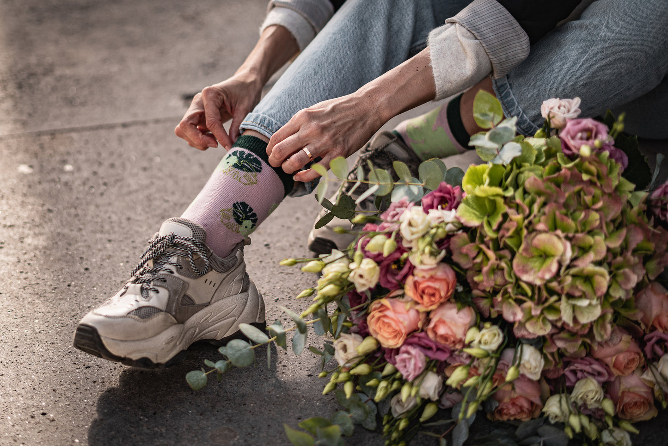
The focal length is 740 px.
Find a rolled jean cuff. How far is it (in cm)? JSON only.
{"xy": [268, 131], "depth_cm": 100.9}
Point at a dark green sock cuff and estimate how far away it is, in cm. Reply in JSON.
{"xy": [263, 156], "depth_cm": 101.0}
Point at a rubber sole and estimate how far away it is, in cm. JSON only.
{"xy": [100, 351], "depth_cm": 90.3}
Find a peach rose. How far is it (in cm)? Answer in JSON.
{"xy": [393, 321], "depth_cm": 83.1}
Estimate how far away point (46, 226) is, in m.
1.345
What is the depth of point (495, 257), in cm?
80.4
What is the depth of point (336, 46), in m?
1.091
